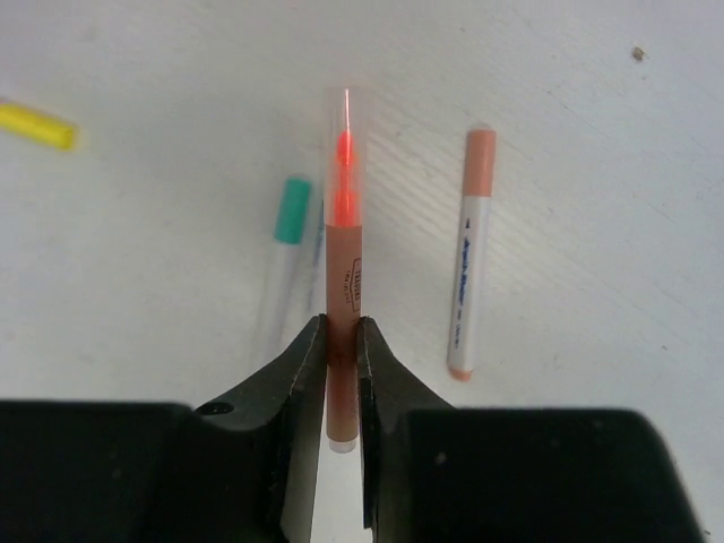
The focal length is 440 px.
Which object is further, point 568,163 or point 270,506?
point 568,163

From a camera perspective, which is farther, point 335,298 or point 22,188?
point 22,188

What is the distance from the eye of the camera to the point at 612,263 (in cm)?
22.4

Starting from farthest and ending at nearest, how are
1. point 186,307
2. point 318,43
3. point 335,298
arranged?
point 186,307
point 318,43
point 335,298

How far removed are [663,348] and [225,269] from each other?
9.14 inches

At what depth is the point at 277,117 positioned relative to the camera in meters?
0.206

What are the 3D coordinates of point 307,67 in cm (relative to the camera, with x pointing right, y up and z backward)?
(-2.5, 9.7, -20.2)

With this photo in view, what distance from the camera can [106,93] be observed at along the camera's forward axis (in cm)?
20.1

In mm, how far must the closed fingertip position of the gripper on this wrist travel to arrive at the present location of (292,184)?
85

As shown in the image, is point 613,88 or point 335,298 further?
point 613,88

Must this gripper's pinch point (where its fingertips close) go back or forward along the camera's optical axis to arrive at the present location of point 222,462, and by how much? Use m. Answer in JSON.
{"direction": "back", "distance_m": 0.102}

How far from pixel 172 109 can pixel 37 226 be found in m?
0.087

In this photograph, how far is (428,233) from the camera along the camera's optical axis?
0.218 m

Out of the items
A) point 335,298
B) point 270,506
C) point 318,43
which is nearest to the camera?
point 270,506

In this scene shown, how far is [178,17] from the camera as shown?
0.645 ft

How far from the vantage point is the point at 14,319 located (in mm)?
219

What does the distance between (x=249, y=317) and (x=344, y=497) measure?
11.3 centimetres

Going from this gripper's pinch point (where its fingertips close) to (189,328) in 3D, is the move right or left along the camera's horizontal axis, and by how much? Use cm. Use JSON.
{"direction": "left", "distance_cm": 8.1}

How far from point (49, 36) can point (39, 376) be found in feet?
0.535

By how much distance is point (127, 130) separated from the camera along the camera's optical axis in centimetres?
20.5

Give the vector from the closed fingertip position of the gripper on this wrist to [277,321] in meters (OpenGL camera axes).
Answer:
(-0.036, -0.005, -0.071)

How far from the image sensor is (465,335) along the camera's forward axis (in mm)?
219

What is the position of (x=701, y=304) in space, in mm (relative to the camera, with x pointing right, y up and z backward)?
(178, -14, -230)

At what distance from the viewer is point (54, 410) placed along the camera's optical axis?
34 mm

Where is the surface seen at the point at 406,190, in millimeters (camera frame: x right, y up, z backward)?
(21, 42, -214)

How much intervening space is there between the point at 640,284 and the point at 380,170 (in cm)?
14.6

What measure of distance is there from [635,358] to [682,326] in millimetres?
30
